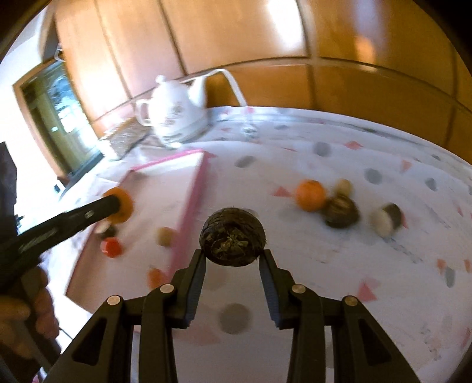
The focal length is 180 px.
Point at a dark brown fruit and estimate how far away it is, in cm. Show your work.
Pixel: (232, 236)
Edge pixels: (203, 226), (263, 249)
Size in the image = √((263 − 203)² + (249 − 226)²) = 64 px
Actual size ≈ 4.1 cm
Depth = focal length × actual size ÷ size in the image = 180 × 4.1 ÷ 64 = 11.5 cm
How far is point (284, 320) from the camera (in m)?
0.064
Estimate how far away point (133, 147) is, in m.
0.561
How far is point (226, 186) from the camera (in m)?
0.267
